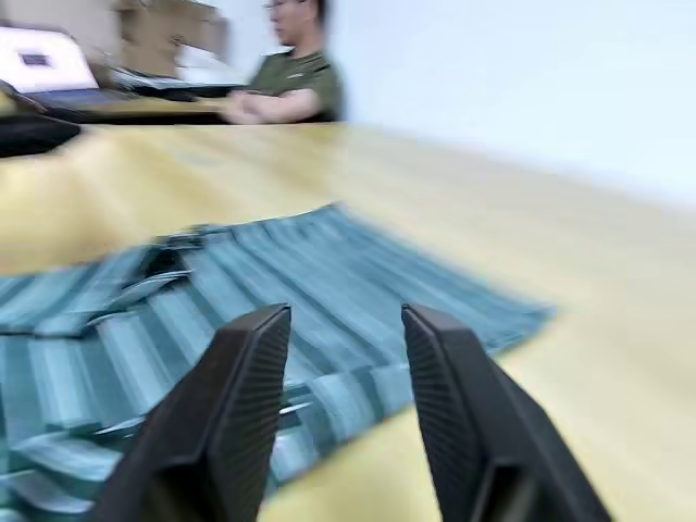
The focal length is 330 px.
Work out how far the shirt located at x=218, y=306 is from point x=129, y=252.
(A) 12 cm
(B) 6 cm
A

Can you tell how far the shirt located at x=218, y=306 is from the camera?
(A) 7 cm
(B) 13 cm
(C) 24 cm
C

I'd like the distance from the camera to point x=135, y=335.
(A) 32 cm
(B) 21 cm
B

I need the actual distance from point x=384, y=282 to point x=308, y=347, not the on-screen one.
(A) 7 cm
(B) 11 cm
B

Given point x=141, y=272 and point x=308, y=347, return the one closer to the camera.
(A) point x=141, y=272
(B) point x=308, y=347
B

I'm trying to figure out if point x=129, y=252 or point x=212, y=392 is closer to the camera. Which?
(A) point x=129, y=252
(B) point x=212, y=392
B

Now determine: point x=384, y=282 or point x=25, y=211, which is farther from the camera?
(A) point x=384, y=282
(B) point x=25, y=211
B

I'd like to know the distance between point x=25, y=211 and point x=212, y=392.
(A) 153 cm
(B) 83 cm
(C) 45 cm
C

